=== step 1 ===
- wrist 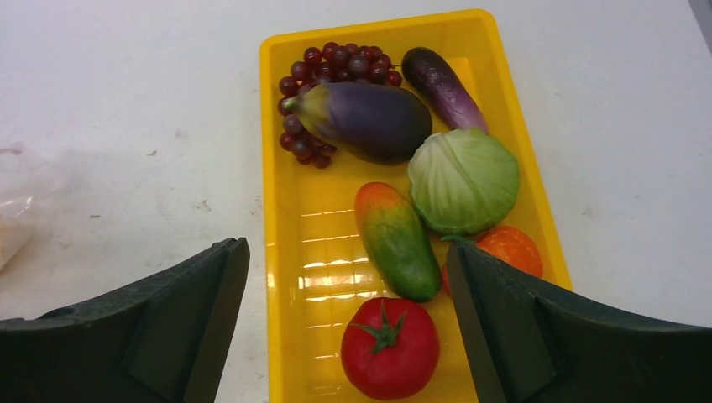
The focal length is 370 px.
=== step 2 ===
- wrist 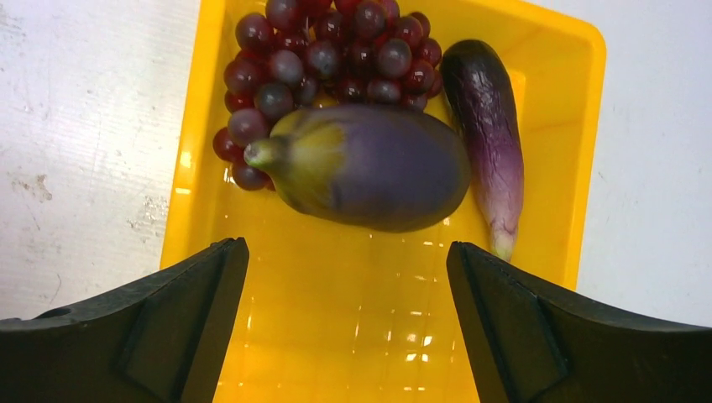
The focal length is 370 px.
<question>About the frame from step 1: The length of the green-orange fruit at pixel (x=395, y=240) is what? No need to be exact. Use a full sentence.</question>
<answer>The length of the green-orange fruit at pixel (x=395, y=240) is about 4 in.</answer>
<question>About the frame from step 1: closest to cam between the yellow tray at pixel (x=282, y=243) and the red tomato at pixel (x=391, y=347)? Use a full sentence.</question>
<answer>Out of the yellow tray at pixel (x=282, y=243) and the red tomato at pixel (x=391, y=347), closest to the camera is the red tomato.</answer>
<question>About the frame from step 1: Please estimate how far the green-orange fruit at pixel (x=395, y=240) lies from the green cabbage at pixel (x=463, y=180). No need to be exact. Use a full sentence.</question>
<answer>The distance separating the green-orange fruit at pixel (x=395, y=240) and the green cabbage at pixel (x=463, y=180) is roughly 3 in.</answer>
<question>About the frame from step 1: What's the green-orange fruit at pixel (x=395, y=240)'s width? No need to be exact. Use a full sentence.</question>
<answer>The span of the green-orange fruit at pixel (x=395, y=240) from edge to edge is 2 in.</answer>
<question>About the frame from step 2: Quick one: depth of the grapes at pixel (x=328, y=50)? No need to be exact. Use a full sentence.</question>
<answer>The grapes at pixel (x=328, y=50) is at a depth of 8 in.</answer>
